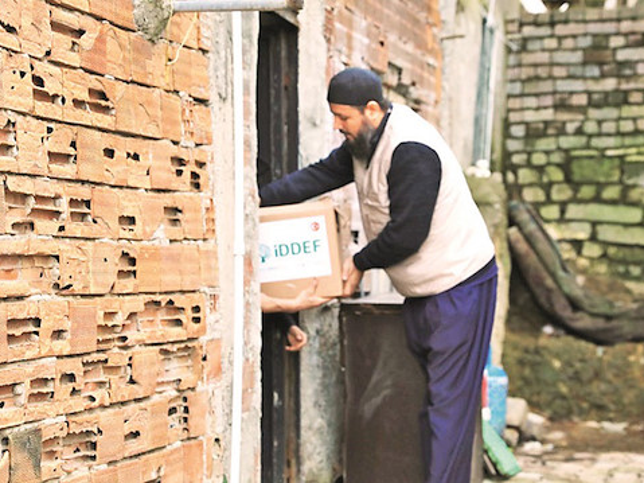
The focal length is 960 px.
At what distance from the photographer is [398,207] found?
3.43 meters

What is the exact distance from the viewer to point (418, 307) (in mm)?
3660

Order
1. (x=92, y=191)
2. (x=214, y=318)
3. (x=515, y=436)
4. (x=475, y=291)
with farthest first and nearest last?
(x=515, y=436) > (x=475, y=291) > (x=214, y=318) > (x=92, y=191)

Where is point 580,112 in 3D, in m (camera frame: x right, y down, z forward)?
(2.17, -1.08, 8.03)

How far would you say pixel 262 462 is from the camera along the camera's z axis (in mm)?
3897

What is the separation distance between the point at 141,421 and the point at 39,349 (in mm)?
488

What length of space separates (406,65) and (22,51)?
3165mm

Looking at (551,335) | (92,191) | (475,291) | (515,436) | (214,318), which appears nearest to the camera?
(92,191)

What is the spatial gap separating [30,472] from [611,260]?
250 inches

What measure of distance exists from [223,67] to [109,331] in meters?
0.97

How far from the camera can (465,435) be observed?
3.56m

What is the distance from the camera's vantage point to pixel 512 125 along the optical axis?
26.9 feet

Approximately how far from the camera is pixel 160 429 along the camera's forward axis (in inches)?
109

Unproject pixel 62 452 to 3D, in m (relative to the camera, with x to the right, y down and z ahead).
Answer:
(-0.65, 0.53, 2.38)

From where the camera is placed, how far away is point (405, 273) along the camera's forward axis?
3.57m

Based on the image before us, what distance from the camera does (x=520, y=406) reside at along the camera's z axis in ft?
20.3

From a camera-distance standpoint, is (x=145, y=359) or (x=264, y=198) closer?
(x=145, y=359)

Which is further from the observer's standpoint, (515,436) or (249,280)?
(515,436)

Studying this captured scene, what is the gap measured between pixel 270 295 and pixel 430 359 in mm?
645

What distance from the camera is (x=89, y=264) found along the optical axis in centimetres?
246

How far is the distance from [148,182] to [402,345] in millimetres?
1489

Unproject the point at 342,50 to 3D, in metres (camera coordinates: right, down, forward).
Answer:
(0.09, -0.85, 4.23)

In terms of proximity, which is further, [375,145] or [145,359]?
[375,145]
